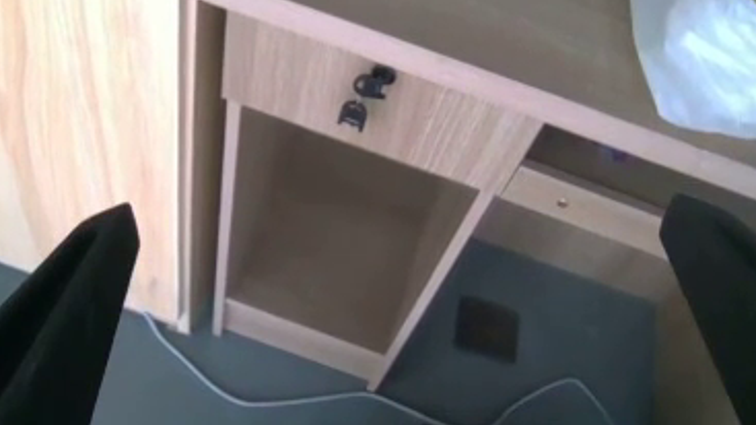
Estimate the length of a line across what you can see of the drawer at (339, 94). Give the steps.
Real span ≈ 27.2 cm
Edge pixels: (224, 53), (521, 160)
Apparent span = sqrt((521 - 224)^2 + (160 - 53)^2) = 316 px
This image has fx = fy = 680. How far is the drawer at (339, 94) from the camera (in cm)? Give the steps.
Depth = focal length * real span / apparent span = 680 * 27.2 / 316 = 58.5 cm
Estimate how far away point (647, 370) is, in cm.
111.8
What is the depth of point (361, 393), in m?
1.026
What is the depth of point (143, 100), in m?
0.631
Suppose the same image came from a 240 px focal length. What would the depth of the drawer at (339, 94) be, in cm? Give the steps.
Depth = focal length * real span / apparent span = 240 * 27.2 / 316 = 20.7 cm
